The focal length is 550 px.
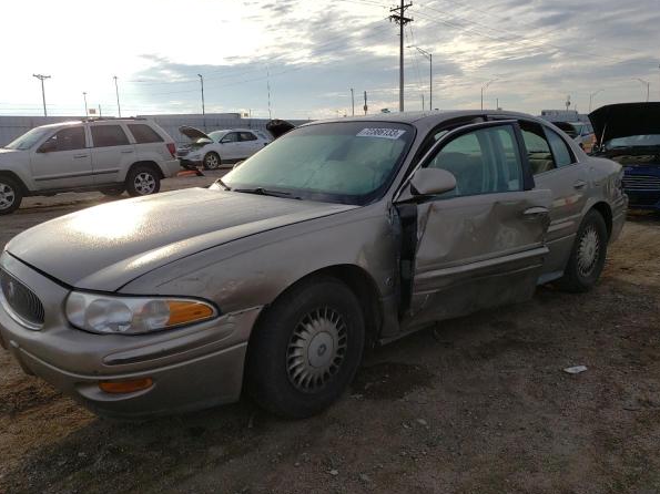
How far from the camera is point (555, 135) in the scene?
4.70 metres

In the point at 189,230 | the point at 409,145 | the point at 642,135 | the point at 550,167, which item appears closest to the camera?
the point at 189,230

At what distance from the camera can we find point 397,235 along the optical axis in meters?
3.13

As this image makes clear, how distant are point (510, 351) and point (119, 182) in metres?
9.98

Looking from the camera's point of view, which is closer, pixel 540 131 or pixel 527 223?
pixel 527 223

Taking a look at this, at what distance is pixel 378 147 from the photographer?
349 centimetres

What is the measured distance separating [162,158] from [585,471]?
444 inches

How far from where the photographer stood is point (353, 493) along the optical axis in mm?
2361

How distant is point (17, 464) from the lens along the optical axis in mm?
2591

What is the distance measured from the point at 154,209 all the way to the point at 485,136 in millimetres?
2237

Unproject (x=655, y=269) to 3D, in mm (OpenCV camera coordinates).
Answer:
(3414, 238, 5776)

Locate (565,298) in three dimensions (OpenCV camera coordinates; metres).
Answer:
(2.08, 0.45, 4.85)

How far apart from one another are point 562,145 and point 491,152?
1.33m

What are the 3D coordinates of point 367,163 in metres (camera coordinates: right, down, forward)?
(0.23, -0.52, 3.42)

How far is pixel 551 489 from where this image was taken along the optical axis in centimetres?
237

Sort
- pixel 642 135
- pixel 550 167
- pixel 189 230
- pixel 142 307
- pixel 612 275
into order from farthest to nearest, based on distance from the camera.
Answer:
pixel 642 135 → pixel 612 275 → pixel 550 167 → pixel 189 230 → pixel 142 307

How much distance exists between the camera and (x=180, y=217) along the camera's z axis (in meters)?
3.07

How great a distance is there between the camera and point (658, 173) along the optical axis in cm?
837

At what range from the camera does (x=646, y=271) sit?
5702mm

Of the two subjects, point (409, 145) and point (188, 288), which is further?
point (409, 145)

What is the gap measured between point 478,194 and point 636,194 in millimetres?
6359

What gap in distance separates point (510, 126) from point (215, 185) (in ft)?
7.18

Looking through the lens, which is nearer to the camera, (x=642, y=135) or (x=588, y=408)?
(x=588, y=408)
